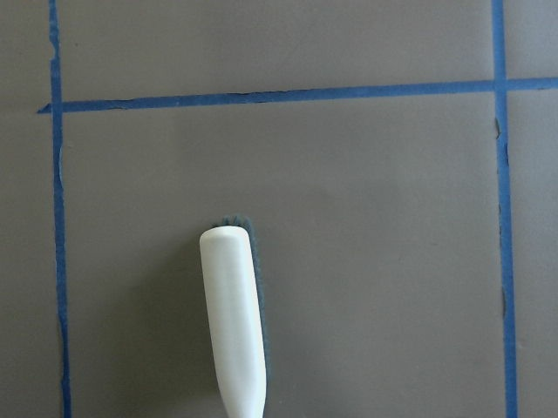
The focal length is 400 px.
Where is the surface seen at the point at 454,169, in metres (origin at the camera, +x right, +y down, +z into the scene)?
(0.152, -0.033, 0.350)

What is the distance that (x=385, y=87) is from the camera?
35.2 centimetres

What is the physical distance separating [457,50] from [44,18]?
1.212 ft

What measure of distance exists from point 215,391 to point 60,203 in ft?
0.727

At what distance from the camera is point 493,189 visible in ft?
1.145

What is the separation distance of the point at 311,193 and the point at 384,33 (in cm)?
15.4

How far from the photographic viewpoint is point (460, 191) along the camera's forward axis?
35.0 cm

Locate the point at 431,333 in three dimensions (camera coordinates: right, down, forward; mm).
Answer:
(133, 110, 354)

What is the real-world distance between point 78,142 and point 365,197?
0.263 m

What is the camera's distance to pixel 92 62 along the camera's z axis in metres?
0.363

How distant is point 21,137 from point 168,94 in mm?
142

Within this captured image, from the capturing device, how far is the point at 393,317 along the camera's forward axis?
35.5cm

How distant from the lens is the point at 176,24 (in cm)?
35.9

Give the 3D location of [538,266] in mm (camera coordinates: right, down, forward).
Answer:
(224, 51, 349)

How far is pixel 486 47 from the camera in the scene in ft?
1.140

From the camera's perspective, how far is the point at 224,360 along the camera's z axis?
307 mm

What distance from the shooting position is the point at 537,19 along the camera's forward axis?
0.345 metres

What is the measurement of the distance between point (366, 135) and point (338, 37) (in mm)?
89
